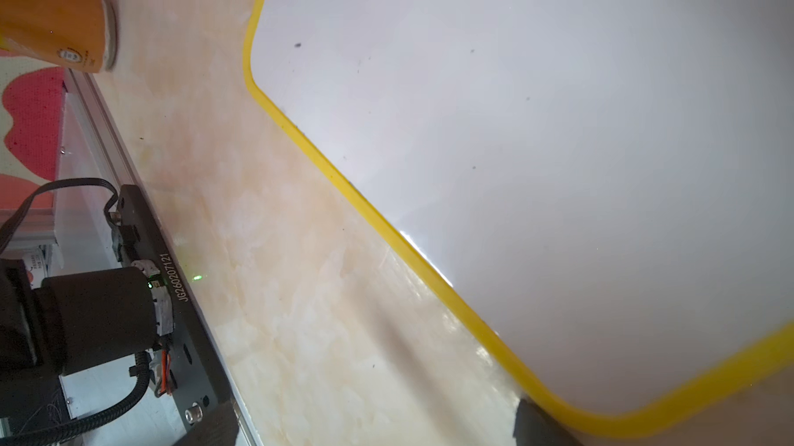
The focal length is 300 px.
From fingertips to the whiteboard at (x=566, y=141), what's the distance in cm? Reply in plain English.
From the fingertips, the distance to the whiteboard comes to 9.8 centimeters.
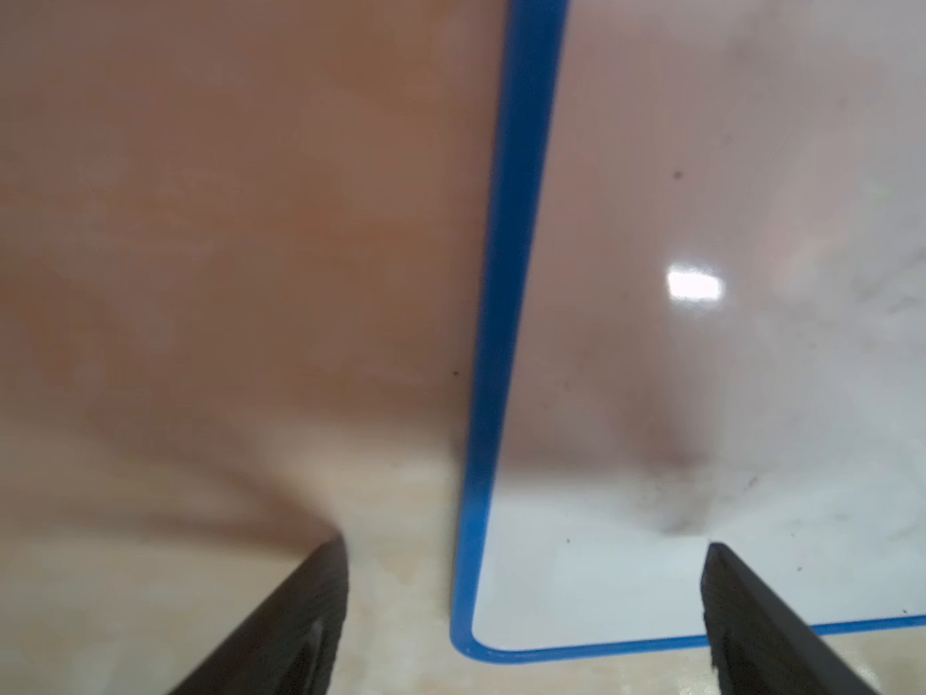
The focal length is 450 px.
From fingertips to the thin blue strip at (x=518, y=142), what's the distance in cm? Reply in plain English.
From the fingertips, the distance to the thin blue strip at (x=518, y=142) comes to 8.1 centimeters.
